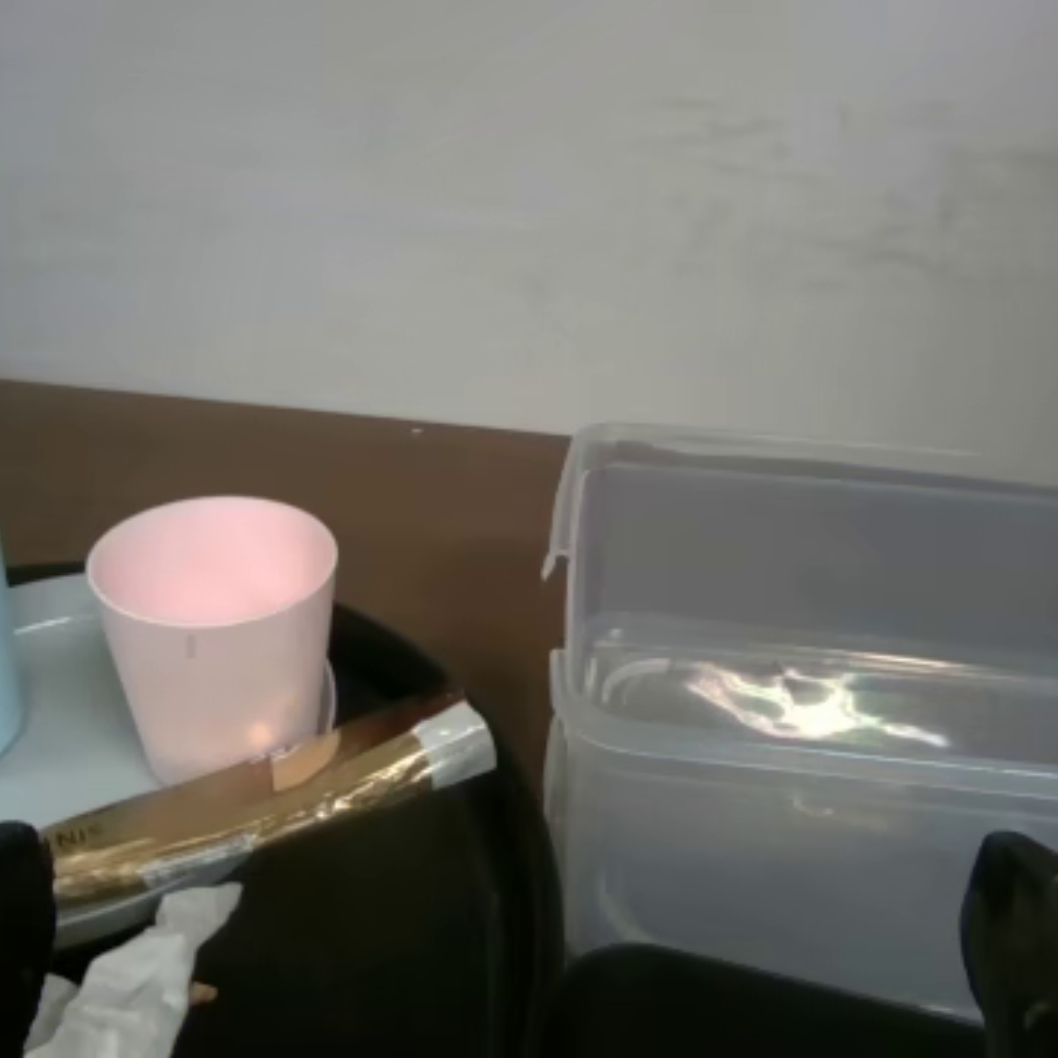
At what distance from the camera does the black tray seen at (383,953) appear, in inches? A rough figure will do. The range from the camera to the black tray seen at (383,953) is 11 in.
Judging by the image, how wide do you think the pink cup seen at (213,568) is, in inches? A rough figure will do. The estimated width of the pink cup seen at (213,568) is 3 in.
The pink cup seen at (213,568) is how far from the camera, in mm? Looking through the camera, the pink cup seen at (213,568) is about 333 mm away.
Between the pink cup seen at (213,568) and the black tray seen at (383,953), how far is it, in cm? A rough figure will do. Going straight from the black tray seen at (383,953) to the pink cup seen at (213,568) covers 14 cm.
